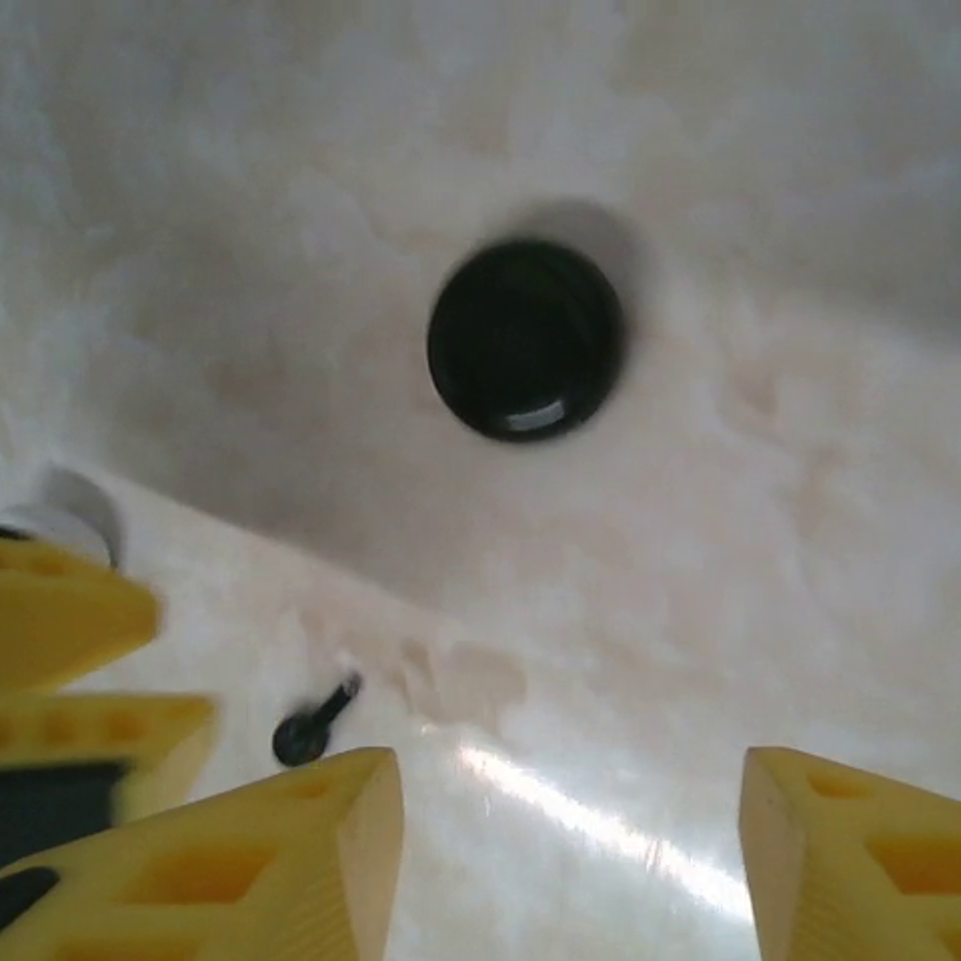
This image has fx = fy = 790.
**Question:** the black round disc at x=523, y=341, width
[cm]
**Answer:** 4.7 cm

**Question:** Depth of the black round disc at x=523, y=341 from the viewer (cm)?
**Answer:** 18.0 cm

